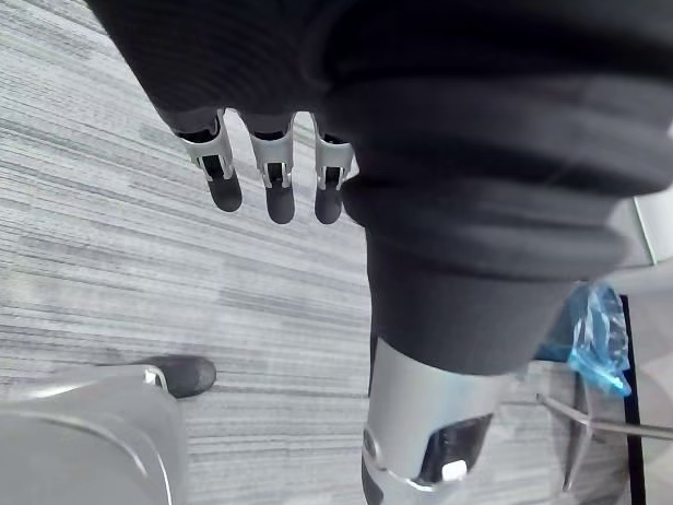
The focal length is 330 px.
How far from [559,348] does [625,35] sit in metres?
0.99

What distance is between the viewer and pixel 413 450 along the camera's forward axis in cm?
8.1

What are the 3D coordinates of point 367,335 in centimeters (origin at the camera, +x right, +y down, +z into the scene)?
(6.9, 18.5, 73.3)

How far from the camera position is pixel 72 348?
471mm

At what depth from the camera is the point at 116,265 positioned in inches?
20.32

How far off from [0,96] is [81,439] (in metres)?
0.56

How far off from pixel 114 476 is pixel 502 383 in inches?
8.42

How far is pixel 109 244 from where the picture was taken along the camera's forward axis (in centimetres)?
51.7

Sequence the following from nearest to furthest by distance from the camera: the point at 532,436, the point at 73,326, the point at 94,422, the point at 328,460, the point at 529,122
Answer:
the point at 529,122, the point at 94,422, the point at 73,326, the point at 328,460, the point at 532,436

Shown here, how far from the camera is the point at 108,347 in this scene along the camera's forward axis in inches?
19.35

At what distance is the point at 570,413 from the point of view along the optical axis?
105.8 cm

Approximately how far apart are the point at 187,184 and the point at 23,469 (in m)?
0.50

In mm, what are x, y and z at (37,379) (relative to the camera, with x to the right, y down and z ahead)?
(-403, 172, 446)

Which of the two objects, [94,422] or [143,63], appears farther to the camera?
[94,422]

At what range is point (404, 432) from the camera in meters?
0.08

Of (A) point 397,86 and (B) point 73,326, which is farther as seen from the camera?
(B) point 73,326

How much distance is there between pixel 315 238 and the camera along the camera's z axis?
70.6cm

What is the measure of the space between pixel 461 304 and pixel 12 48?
73.8cm

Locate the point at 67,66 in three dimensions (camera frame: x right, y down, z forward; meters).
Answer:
(-0.421, -0.290, 0.533)

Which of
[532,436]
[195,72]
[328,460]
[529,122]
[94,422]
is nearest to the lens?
[529,122]

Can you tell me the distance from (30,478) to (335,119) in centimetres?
22.7

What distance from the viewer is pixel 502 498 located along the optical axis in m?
0.88

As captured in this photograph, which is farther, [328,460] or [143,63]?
[328,460]
